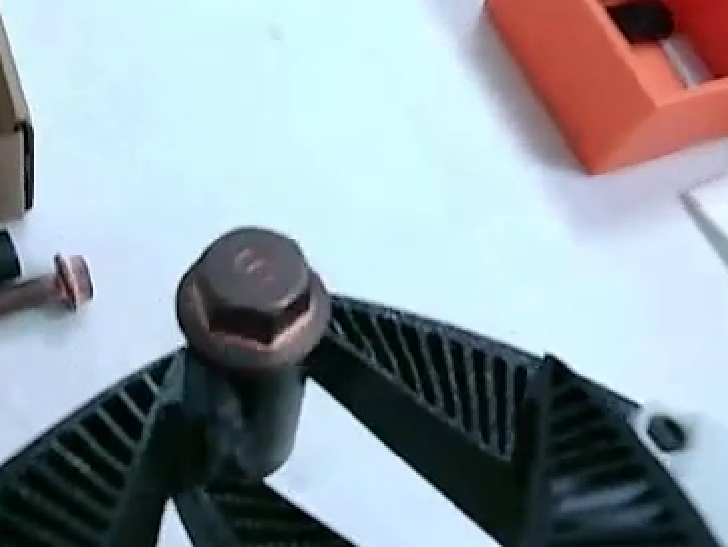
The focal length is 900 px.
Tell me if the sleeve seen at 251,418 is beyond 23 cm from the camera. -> No
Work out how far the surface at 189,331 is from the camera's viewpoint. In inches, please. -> 4.8 in
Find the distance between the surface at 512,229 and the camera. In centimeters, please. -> 37.3 cm
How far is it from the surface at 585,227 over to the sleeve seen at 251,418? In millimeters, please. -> 278 mm
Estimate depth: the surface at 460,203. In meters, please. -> 0.371 m
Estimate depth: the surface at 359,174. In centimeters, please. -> 36.2 cm
